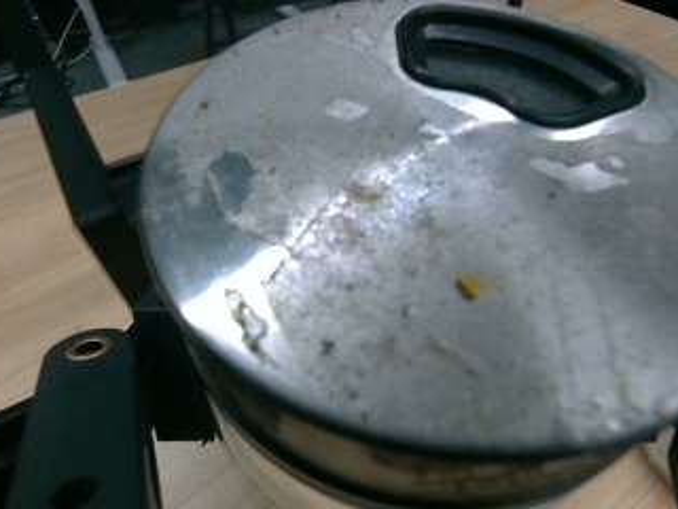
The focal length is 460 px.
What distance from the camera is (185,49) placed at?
191.8 cm

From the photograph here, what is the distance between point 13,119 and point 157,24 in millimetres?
2079

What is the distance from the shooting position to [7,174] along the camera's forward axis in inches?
12.11

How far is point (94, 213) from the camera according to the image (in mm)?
90

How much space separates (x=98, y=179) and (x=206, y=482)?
0.131m

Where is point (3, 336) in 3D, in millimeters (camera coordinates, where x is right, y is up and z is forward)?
(-161, -39, 223)

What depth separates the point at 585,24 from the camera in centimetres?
48.4

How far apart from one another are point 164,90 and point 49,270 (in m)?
0.199

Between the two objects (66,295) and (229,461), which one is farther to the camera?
(66,295)

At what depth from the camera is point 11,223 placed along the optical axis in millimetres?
276

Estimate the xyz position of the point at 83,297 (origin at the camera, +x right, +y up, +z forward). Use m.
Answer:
(-0.131, -0.022, 0.238)

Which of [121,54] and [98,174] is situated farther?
[121,54]

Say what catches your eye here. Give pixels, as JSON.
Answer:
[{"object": "scuffed metal-look lid", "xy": [454, 244]}]

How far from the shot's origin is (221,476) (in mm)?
179

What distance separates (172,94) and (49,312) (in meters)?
0.221

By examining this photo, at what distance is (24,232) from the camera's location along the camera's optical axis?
0.889 ft

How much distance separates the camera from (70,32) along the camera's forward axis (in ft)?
6.298

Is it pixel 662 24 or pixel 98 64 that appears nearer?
pixel 662 24
